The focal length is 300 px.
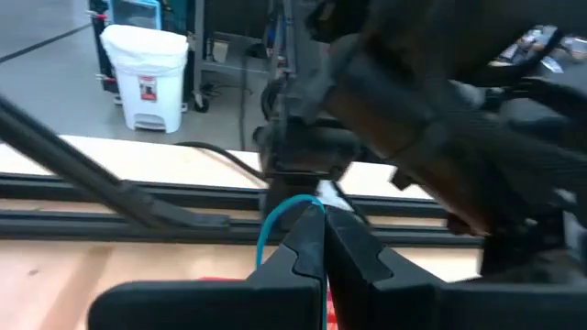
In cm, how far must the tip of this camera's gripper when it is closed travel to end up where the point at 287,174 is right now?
17.5

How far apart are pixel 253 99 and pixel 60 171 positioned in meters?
2.537

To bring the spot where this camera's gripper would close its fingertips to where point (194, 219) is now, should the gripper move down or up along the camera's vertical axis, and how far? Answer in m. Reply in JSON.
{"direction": "down", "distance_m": 0.035}

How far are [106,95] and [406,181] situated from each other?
2506 millimetres

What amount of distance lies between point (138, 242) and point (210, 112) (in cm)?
216.0

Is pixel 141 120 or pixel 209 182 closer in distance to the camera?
pixel 209 182

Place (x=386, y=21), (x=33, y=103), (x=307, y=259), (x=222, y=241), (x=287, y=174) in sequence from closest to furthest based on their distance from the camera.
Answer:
(x=307, y=259), (x=386, y=21), (x=287, y=174), (x=222, y=241), (x=33, y=103)

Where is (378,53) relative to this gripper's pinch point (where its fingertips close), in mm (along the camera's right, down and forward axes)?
(27, -69, 23)

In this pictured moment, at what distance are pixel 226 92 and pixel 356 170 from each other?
8.038 feet

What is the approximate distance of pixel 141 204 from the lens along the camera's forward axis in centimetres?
27.4

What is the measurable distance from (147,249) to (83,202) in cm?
9.2

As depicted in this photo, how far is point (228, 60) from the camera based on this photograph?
2.477 m

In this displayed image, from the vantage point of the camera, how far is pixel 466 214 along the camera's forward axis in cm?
14.9

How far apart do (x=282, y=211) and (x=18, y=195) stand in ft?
0.880

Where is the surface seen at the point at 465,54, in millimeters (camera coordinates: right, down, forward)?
(62, -40, 106)

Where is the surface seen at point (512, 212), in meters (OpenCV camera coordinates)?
(0.102, 0.021, 0.137)

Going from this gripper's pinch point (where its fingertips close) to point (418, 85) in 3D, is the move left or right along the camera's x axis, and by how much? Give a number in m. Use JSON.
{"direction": "right", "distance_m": 0.046}

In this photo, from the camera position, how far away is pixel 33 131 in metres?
0.223

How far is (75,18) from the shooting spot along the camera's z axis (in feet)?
11.521

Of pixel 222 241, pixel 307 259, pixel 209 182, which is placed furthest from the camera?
pixel 209 182

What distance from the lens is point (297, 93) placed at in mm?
252

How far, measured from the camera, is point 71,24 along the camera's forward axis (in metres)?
3.335

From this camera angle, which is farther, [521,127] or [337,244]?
[521,127]

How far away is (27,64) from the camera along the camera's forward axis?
2.317 metres

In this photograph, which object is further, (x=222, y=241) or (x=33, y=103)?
(x=33, y=103)

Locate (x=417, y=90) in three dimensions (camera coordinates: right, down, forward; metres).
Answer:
(0.056, -0.035, 0.136)

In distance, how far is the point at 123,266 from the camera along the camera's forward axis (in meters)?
0.271
